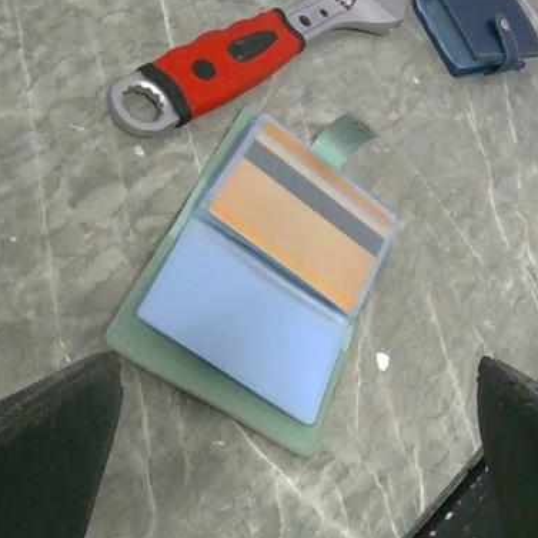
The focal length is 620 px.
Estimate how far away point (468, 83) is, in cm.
47.1
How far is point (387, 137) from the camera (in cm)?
39.5
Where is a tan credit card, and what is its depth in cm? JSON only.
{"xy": [287, 204], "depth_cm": 30.5}
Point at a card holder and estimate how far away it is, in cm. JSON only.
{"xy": [473, 19], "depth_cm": 46.2}
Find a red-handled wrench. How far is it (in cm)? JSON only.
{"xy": [211, 69], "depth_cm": 31.6}
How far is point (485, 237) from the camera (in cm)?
41.3
